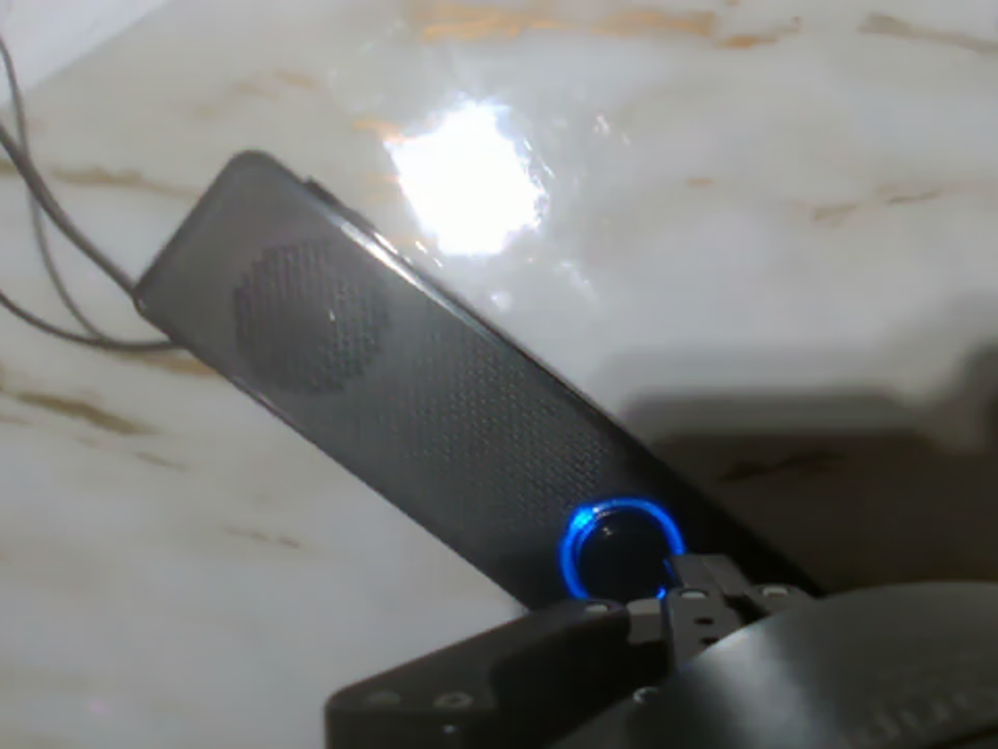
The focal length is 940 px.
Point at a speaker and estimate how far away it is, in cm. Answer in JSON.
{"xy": [279, 290], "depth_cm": 27.0}
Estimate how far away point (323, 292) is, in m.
0.270
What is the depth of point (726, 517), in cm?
28.5
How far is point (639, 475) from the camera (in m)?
0.282
